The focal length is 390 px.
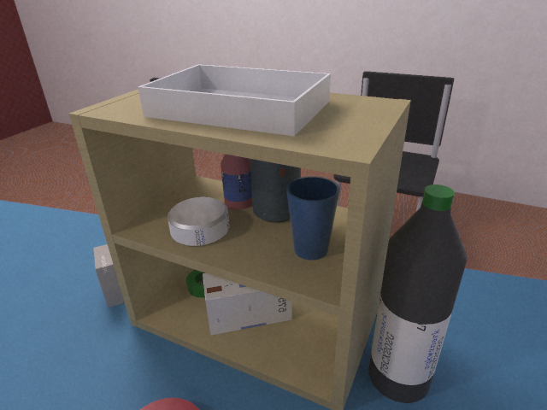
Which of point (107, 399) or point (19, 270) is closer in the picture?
point (107, 399)

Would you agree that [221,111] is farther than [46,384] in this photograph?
No

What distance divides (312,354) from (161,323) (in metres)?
0.256

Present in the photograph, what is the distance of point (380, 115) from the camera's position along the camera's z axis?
1.496ft

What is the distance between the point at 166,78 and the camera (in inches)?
19.43

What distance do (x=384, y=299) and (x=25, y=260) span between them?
0.752 m

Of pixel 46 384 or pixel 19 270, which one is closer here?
pixel 46 384

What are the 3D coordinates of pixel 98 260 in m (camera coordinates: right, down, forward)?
(-0.304, 0.097, 0.687)

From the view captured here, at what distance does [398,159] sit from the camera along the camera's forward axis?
1.700 feet

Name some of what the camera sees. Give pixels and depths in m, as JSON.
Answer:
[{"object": "bottle", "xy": [237, 182], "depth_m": 0.600}, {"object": "can", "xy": [198, 221], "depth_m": 0.535}, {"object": "box", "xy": [241, 306], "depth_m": 0.618}, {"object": "cup", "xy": [312, 214], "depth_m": 0.469}]

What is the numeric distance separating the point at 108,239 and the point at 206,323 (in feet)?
0.689

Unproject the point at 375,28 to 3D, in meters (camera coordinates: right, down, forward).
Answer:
(0.609, -1.053, 2.355)

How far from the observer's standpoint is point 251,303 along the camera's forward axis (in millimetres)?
620

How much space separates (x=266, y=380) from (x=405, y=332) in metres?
0.221

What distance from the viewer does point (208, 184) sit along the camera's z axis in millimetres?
704

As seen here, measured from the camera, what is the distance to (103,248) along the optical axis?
717 millimetres

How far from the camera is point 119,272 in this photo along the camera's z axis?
61.6cm

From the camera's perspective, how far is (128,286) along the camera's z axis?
63.1cm
